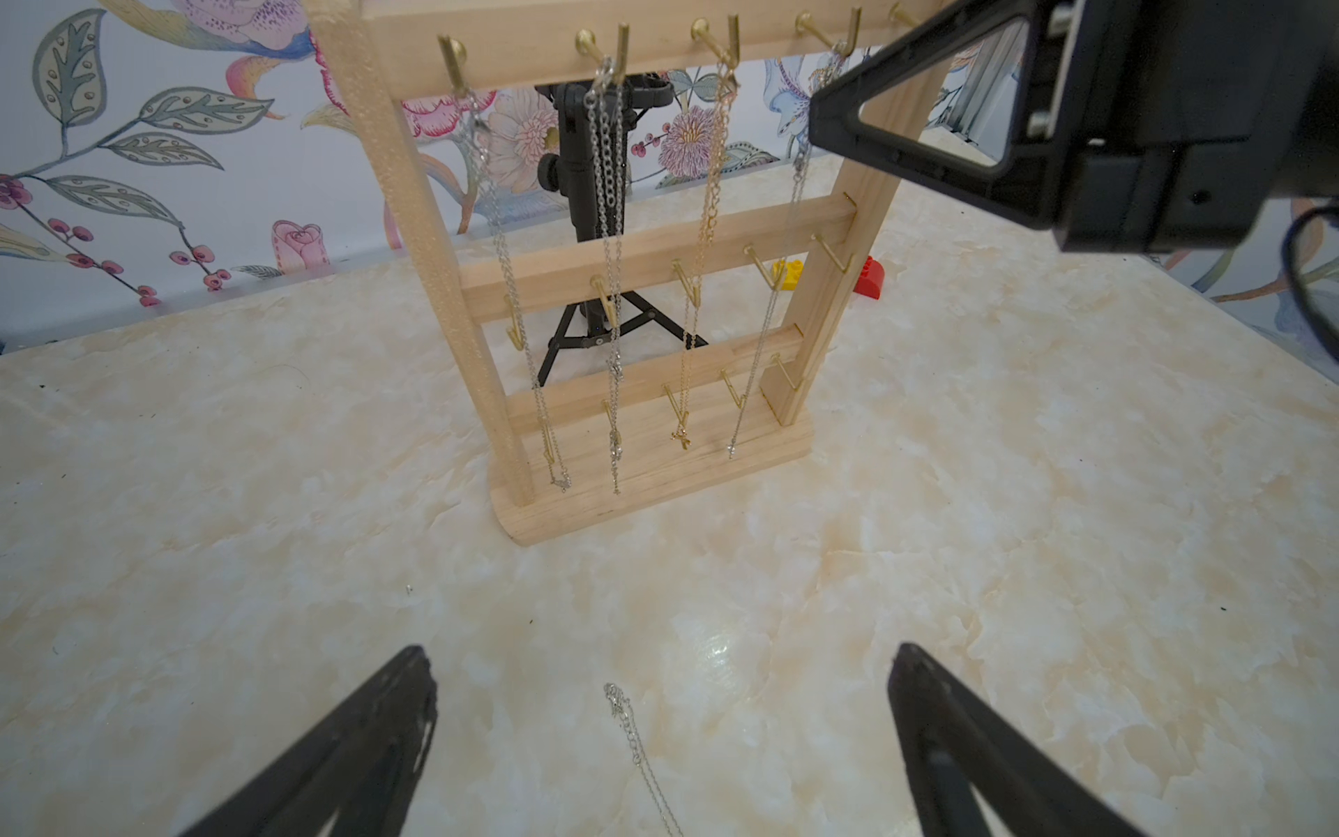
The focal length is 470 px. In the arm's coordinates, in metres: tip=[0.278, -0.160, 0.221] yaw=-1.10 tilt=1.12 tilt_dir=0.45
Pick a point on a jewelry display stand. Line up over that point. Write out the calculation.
Jewelry display stand: at (653, 275)
Where the gripper would land: (649, 748)
Offset right in the picture ~ -0.002 m
Offset up in the picture ~ 0.170 m
Picture right, in the arm's axes = (cos(yaw), sin(yaw)) = (cos(-1.10), sin(-1.10)) = (0.454, -0.891)
Picture up, in the arm's axes = (-sin(yaw), cos(yaw)) = (0.891, 0.454)
Move = offset right * picture right + offset up * picture up = -0.002 * (0.454, -0.891) + 0.170 * (0.891, 0.454) = (0.151, 0.079) m
Target = tip + move = (0.278, -0.160) + (0.151, 0.079) = (0.429, -0.081) m
Distance to move = sqrt(0.151**2 + 0.079**2) = 0.170 m
Lined up already (within 0.02 m)? 0.170 >= 0.02, so no
